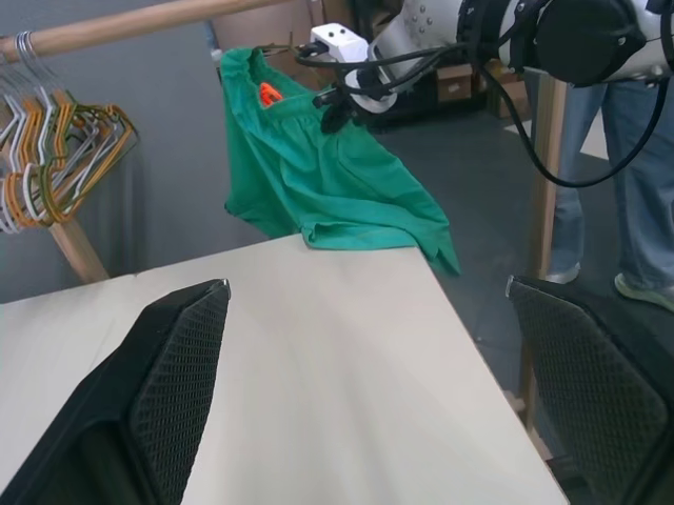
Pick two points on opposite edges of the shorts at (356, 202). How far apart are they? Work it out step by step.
True size ≈ 40.2 cm
Endpoints: (225, 117), (461, 270)
Size in the image = √((461 − 225)² + (270 − 117)²) = 281 px
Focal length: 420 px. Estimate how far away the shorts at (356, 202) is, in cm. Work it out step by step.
Distance from the camera = focal length × true size ÷ size in the image = 420 × 40.2 ÷ 281 = 60.1 cm
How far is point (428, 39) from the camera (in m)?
0.344
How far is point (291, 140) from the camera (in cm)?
57.1
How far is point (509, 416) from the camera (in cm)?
31.0
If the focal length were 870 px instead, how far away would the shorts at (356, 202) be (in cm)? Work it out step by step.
Distance from the camera = focal length × true size ÷ size in the image = 870 × 40.2 ÷ 281 = 124.5 cm
